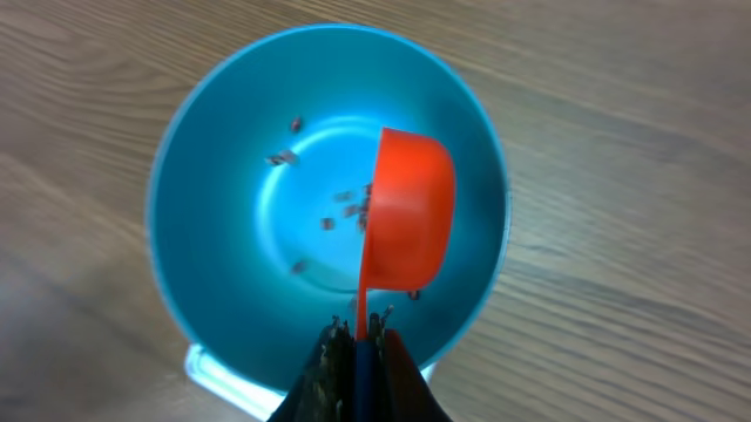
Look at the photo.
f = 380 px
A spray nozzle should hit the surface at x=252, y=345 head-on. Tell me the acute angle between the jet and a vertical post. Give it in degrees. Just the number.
76
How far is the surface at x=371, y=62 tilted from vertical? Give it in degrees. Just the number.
11
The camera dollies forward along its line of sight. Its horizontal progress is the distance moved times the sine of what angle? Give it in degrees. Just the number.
12
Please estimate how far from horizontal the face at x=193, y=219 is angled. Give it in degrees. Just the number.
76
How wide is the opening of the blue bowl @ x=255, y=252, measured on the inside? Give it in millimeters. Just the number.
155
